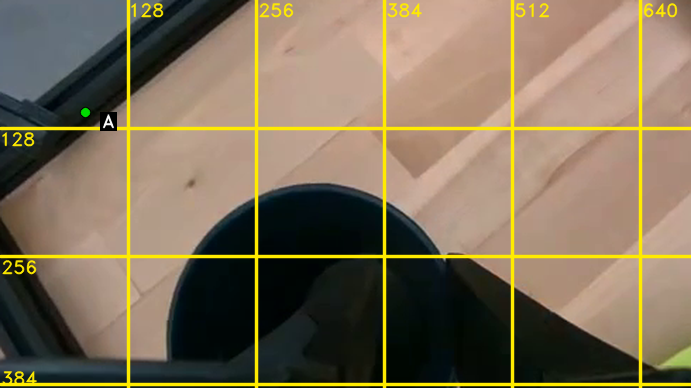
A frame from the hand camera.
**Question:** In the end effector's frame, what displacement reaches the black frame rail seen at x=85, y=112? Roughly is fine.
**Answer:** Left 0.17 m, then up 0.01 m, then forward 0.15 m.

